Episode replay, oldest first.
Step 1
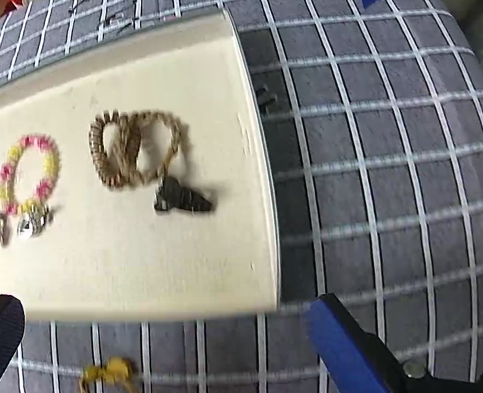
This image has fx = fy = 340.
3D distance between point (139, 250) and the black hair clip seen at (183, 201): 4.8 cm
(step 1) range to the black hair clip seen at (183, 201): 20.5 cm
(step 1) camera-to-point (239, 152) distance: 22.8 cm
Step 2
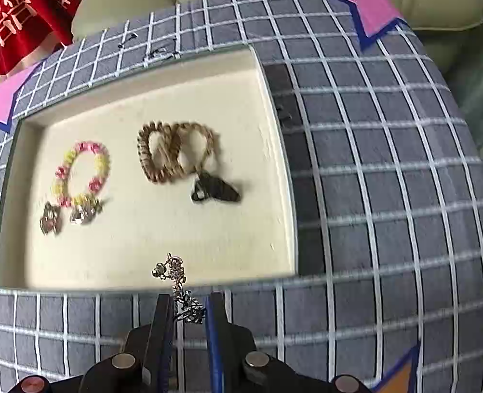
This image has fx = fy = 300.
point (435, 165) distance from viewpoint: 22.9 cm
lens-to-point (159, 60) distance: 30.9 cm
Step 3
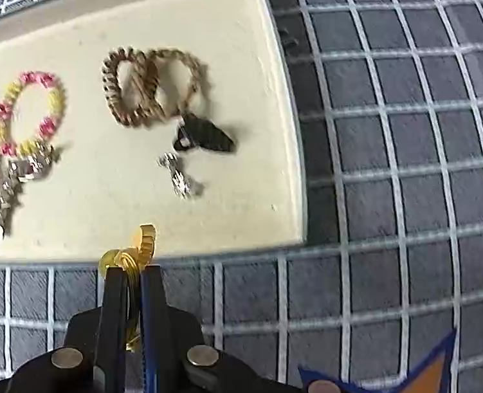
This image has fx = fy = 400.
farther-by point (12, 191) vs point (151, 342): 17.0 cm
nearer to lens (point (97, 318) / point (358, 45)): point (97, 318)
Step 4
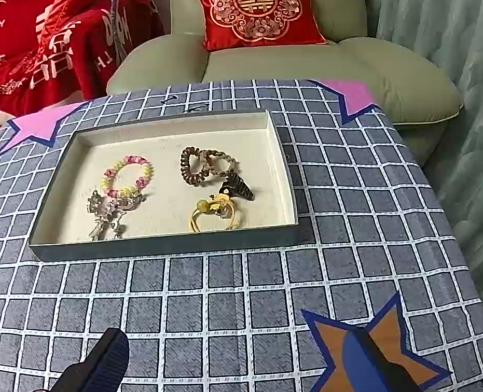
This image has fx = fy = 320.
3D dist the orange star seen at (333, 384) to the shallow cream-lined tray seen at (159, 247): 20.6 cm
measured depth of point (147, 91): 56.1 cm
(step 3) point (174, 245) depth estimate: 24.2 cm
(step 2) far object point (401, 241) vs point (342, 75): point (342, 75)
